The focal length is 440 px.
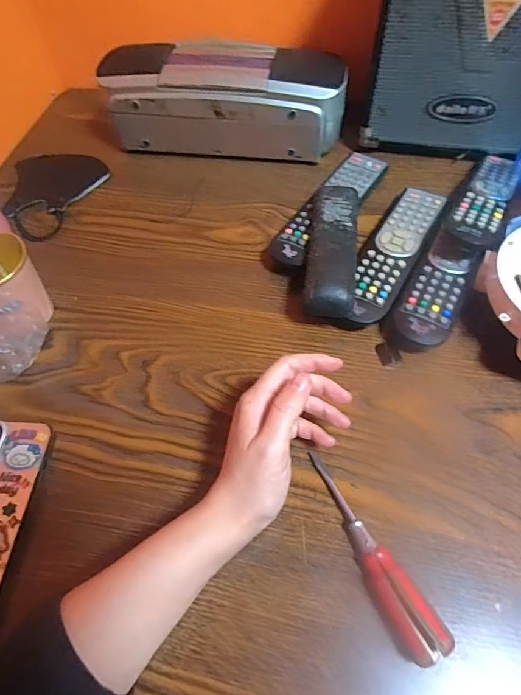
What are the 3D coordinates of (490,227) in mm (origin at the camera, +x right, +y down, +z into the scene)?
(205, -107, 389)

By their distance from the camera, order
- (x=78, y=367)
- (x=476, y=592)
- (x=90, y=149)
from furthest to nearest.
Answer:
1. (x=90, y=149)
2. (x=78, y=367)
3. (x=476, y=592)

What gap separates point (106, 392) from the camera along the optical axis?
1.243ft

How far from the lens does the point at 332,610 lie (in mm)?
283

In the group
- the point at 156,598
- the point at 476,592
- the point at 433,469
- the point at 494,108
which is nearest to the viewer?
the point at 156,598

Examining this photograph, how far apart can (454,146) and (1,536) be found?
58.5cm

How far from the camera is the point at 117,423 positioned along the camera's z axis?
365 millimetres

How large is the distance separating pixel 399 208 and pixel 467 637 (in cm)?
37.5

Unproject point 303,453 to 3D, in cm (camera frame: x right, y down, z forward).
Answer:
(3.3, 8.3, 33.8)

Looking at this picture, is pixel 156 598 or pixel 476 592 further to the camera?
pixel 476 592

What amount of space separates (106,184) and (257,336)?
0.295 meters

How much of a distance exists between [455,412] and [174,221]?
34.9 cm

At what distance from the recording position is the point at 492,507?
1.018 feet

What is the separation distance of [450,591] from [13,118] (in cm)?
72.6

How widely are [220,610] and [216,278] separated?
0.936 ft

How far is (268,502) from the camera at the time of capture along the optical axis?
0.851 feet

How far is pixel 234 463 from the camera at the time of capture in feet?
0.891

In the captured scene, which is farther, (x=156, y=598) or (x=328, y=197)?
(x=328, y=197)

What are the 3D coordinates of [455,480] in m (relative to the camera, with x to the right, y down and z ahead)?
(0.144, 0.098, 0.322)

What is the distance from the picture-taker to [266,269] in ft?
1.452

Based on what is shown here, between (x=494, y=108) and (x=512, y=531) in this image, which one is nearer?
(x=512, y=531)

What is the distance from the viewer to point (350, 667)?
10.50 inches

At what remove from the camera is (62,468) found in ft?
1.137
